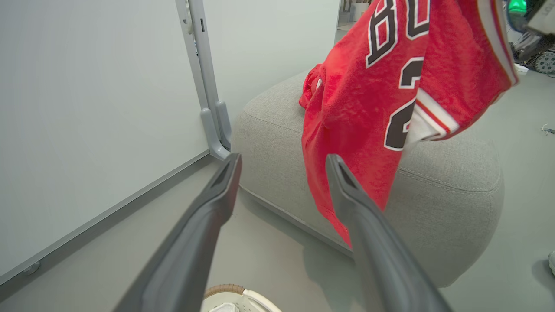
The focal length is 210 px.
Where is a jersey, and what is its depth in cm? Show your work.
Position in the image: (360, 108)
Edges: (342, 38), (442, 140)
Size in the image = sqrt((442 - 342)^2 + (140 - 38)^2) = 143 px
Actual size: about 14.3 cm
Depth = focal length * actual size / size in the image = 210 * 14.3 / 143 = 21.0 cm
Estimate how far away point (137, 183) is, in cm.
60.7
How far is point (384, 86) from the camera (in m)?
0.196
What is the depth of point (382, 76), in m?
0.194
